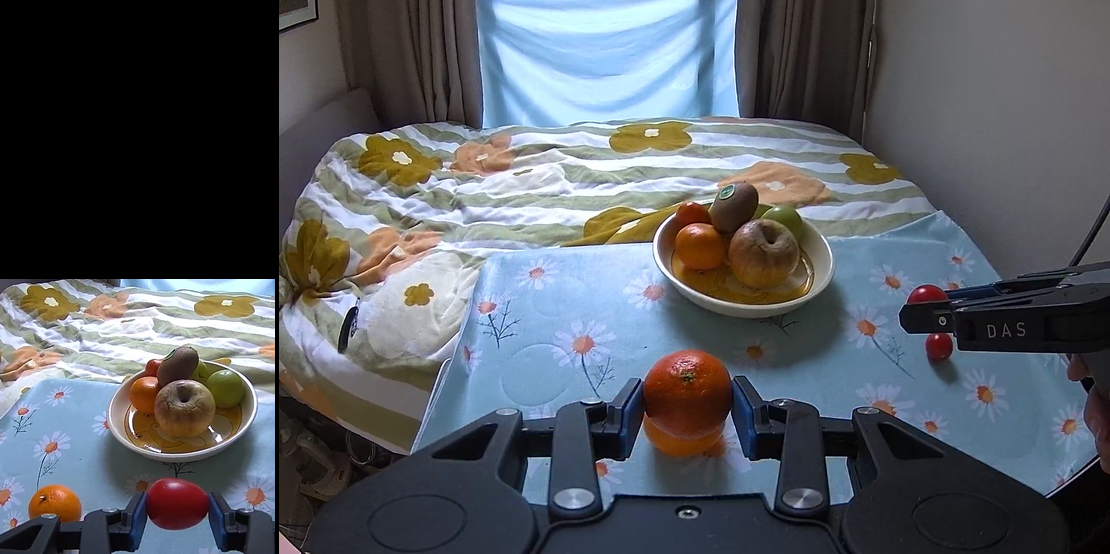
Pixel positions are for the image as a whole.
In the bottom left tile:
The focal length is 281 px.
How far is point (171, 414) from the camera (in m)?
0.312
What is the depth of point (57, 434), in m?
0.396
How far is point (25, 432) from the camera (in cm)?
40.9
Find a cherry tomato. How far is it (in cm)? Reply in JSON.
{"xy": [177, 509], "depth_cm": 12.6}
